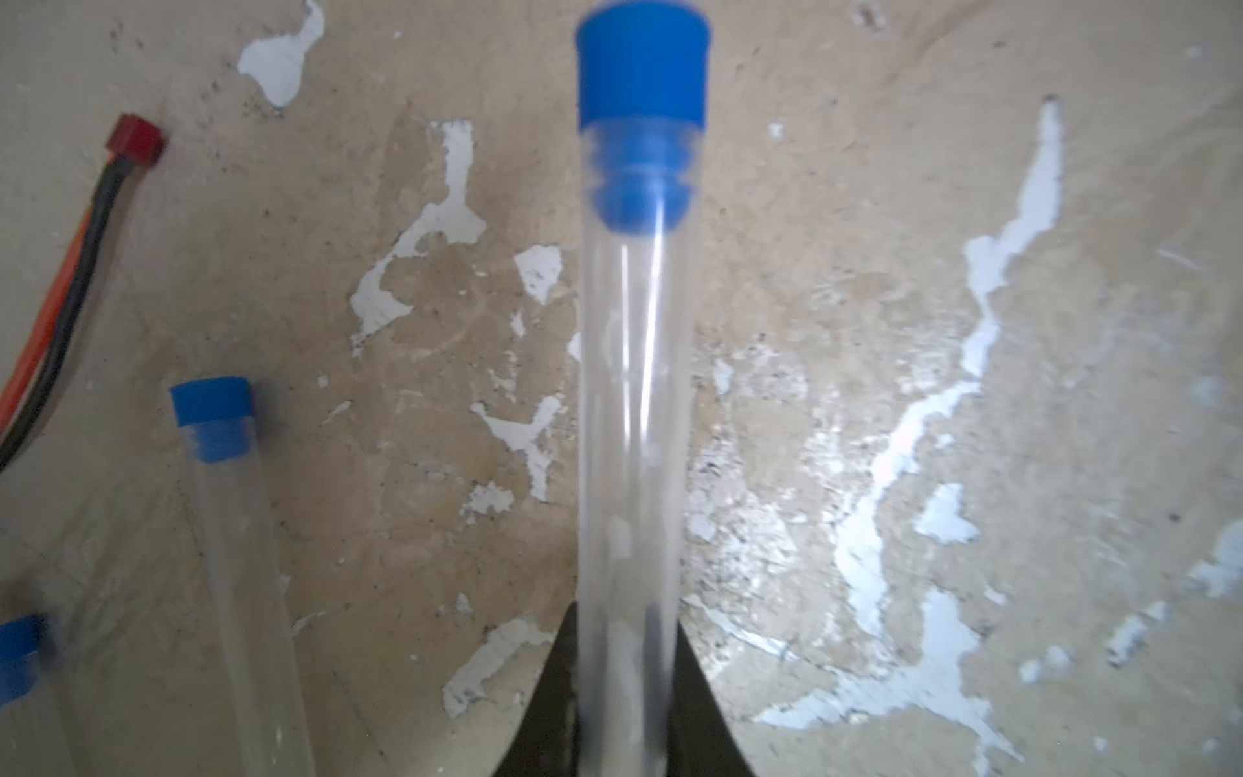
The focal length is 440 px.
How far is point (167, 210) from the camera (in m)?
0.131
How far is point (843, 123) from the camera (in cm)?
11.9
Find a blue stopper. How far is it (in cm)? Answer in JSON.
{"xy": [213, 406], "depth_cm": 11.6}
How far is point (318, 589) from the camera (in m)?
0.128
